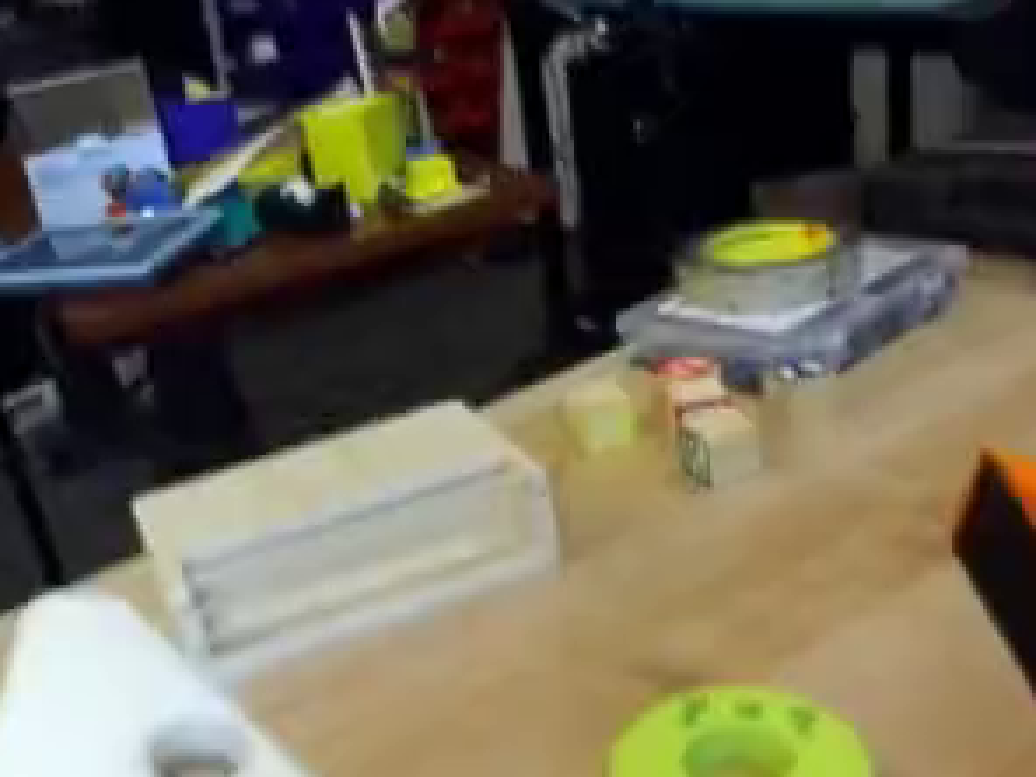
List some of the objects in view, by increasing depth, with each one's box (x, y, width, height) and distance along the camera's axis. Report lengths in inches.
- wooden box: [133, 402, 427, 270]; 24.1 in
- wooden block: [679, 406, 84, 84]; 25.6 in
- wooden block: [564, 378, 73, 77]; 28.1 in
- yellow tape roll: [676, 220, 178, 95]; 30.2 in
- clear plastic case: [616, 238, 354, 150]; 30.6 in
- lime green ring: [700, 220, 136, 50]; 32.2 in

